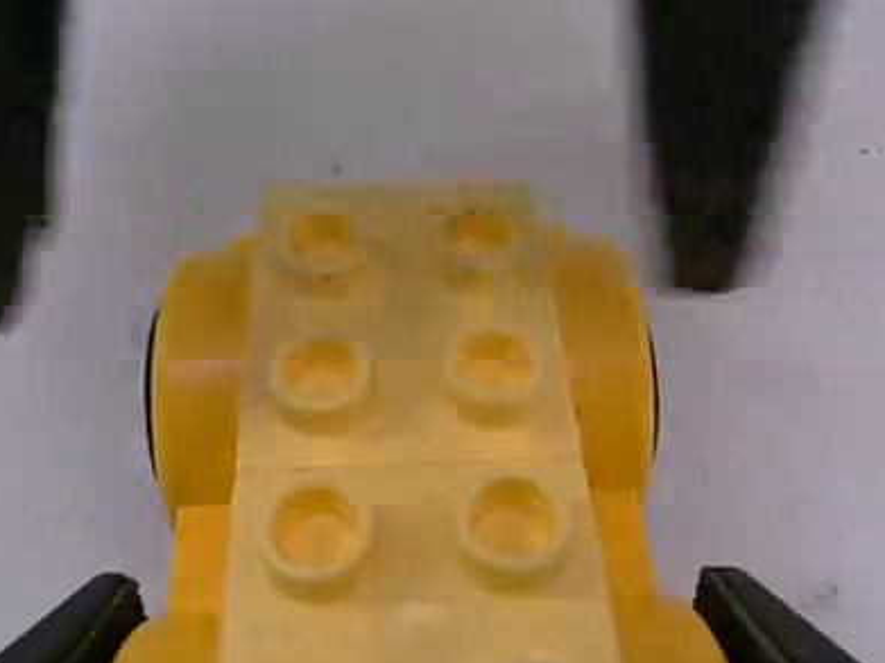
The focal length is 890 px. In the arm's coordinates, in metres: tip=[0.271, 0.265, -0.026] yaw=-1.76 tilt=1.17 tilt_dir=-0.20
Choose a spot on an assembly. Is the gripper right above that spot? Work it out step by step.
Assembly: at (419, 526)
Spot straight below the gripper: (429, 623)
Offset right in the picture ~ -0.002 m
Offset up in the picture ~ -0.002 m
Picture right, in the arm's axes = (cos(yaw), sin(yaw)) = (cos(-1.76), sin(-1.76)) = (-0.188, -0.982)
Picture up, in the arm's axes = (-sin(yaw), cos(yaw)) = (0.982, -0.188)
Move = offset right * picture right + offset up * picture up = -0.002 * (-0.188, -0.982) + (-0.002) * (0.982, -0.188) = (-0.002, 0.002) m
New position = tip + move = (0.271, 0.265) + (-0.002, 0.002) = (0.269, 0.267) m
Length of the move = sqrt((-0.002)**2 + 0.002**2) = 0.003 m
Lined up (within 0.02 m)? 0.003 < 0.02, so yes
